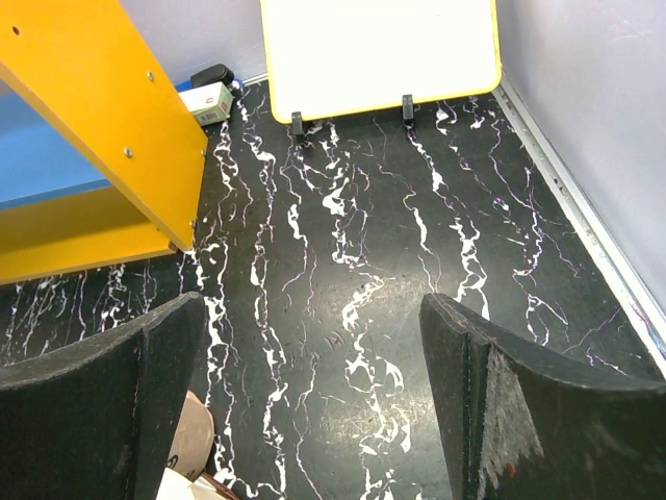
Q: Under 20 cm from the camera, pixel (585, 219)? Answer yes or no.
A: No
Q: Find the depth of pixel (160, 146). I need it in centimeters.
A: The depth is 48.2 cm.
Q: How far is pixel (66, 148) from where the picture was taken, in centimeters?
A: 44.0 cm from the camera.
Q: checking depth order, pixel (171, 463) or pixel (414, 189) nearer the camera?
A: Pixel (171, 463) is in front.
